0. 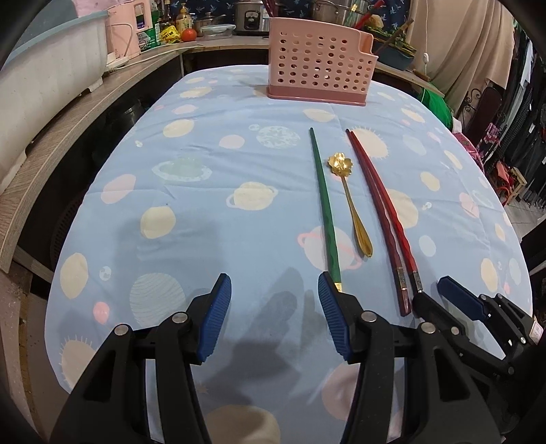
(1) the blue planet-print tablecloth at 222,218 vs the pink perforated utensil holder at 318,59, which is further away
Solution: The pink perforated utensil holder.
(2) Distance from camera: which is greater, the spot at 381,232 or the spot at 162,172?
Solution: The spot at 162,172.
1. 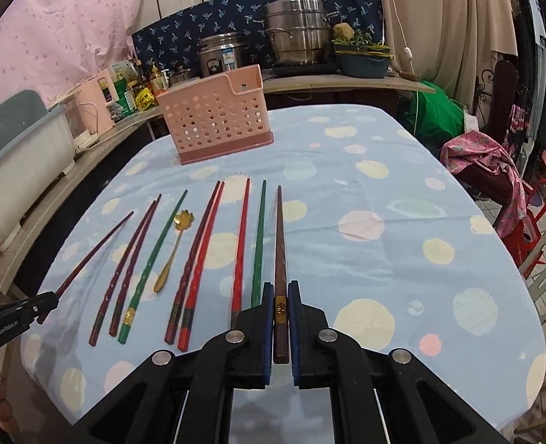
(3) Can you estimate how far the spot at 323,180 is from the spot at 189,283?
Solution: 20.3 centimetres.
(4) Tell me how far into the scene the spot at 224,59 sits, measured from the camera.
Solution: 87.2 centimetres.
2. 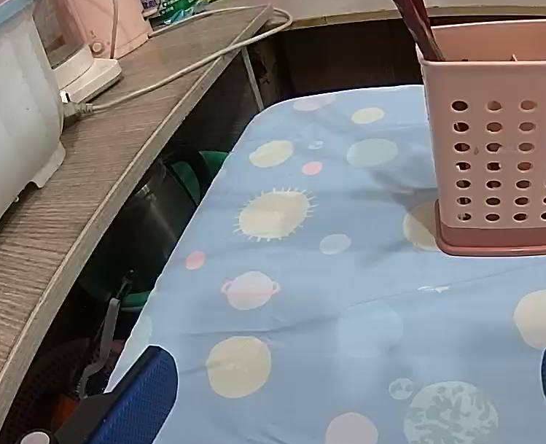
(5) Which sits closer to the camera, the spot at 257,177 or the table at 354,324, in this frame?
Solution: The table at 354,324.
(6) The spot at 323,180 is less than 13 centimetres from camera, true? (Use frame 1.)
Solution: No.
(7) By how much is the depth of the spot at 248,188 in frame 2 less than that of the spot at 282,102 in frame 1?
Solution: 39.7 centimetres.
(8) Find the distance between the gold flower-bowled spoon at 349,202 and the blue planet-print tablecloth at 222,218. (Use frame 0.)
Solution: 11.7 centimetres.
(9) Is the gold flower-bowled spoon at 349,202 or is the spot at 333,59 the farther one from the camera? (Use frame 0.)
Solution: The spot at 333,59.
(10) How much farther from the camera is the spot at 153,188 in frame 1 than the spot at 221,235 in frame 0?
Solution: 22.1 centimetres.
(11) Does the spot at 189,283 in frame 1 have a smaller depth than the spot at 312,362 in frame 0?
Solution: No.
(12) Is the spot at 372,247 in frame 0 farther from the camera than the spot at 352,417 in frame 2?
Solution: No.
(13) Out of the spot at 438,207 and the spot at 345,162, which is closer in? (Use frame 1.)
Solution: The spot at 438,207.
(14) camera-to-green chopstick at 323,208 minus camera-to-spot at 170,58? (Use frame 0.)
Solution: -18.4 centimetres.
